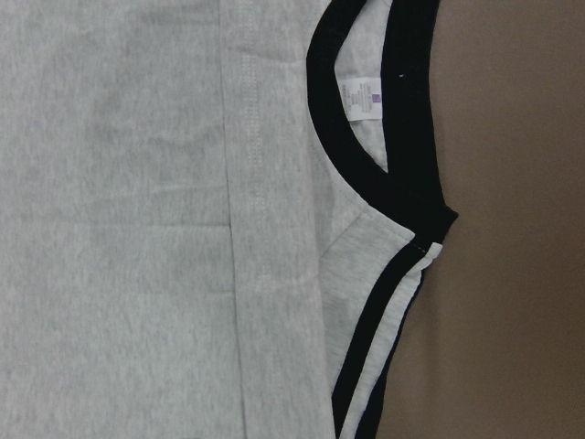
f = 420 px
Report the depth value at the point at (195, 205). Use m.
About 0.26 meters.

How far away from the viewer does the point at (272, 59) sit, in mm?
It's roughly 260 millimeters from the lens.

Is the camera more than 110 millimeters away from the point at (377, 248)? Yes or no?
Yes.

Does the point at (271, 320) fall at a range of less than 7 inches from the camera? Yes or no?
No.

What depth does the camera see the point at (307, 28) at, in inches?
I'd say 10 inches.

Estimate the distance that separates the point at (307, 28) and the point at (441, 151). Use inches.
It comes to 4 inches.

